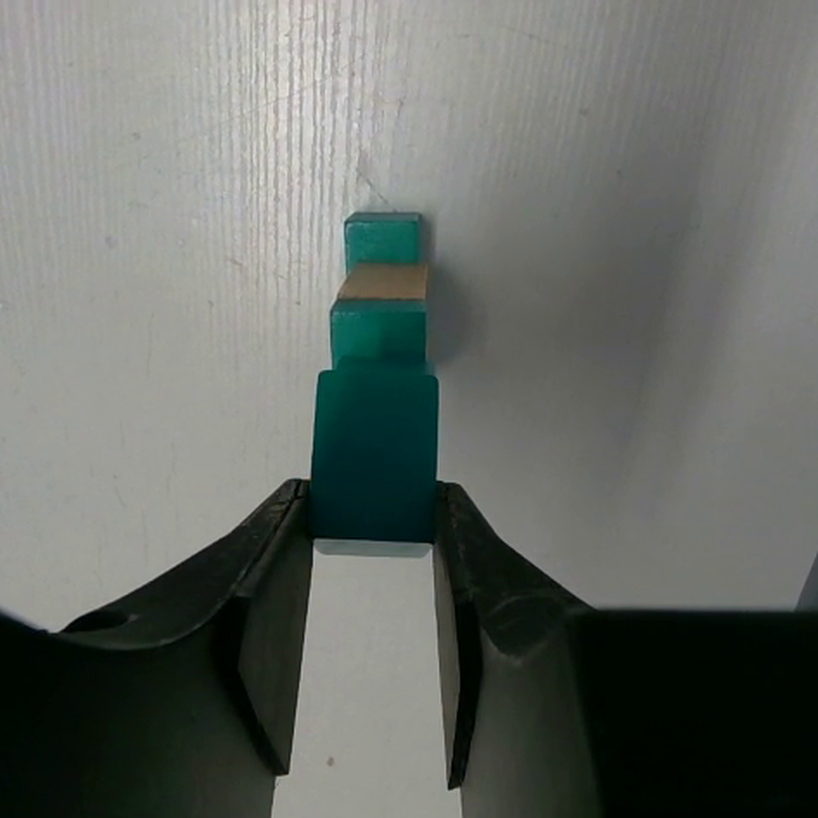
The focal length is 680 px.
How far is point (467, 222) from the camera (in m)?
0.25
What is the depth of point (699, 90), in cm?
22.5
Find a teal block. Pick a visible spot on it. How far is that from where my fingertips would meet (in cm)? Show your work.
Where the fingertips would meet: pixel (374, 498), depth ~ 14.9 cm
Teal block: pixel (374, 441), depth ~ 14.6 cm
Ahead = object depth - fingertip depth = 14.6 - 14.9 = -0.3 cm
Right of the fingertips ~ 0.0 cm
Down from the fingertips ~ -1.2 cm
Total distance = sqrt(ahead**2 + right**2 + down**2) = sqrt((-0.3)**2 + 0.0**2 + (-1.2)**2) = 1.2 cm
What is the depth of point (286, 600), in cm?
10.0
